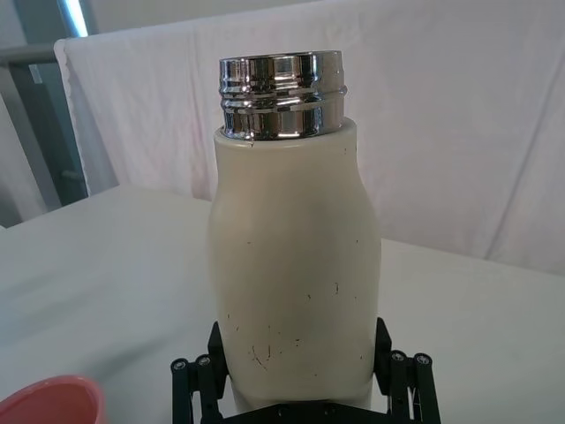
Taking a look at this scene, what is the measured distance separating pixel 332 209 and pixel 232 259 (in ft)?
0.125

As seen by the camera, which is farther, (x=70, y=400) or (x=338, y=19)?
(x=338, y=19)

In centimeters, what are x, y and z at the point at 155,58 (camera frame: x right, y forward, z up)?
(-24.4, 65.1, 30.0)

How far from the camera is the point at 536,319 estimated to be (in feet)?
1.099

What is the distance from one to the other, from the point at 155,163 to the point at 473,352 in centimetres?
69.4

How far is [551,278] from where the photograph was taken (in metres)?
0.390

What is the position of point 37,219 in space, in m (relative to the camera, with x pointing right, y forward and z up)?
(-0.456, 0.634, -0.004)

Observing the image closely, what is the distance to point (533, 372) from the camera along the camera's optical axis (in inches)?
11.08

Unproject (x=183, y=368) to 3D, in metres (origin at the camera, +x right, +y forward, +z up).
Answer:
(-0.044, 0.148, -0.065)

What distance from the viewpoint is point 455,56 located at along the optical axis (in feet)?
1.324

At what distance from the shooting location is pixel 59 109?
1.031 m

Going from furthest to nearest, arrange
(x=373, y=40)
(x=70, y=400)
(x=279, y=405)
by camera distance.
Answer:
(x=373, y=40) > (x=70, y=400) > (x=279, y=405)

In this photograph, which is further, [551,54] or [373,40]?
[373,40]

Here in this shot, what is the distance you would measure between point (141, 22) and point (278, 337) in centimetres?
109.0

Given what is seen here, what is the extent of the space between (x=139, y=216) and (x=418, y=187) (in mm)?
467

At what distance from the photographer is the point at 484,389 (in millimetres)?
270

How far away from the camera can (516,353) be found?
0.299 m

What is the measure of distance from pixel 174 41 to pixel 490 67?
1.662 ft

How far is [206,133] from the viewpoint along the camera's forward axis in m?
0.666

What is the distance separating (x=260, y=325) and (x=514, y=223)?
43.2 centimetres

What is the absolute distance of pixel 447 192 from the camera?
46.8cm

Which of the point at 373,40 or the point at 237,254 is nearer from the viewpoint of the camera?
the point at 237,254

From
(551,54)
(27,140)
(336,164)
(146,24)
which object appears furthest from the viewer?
(27,140)
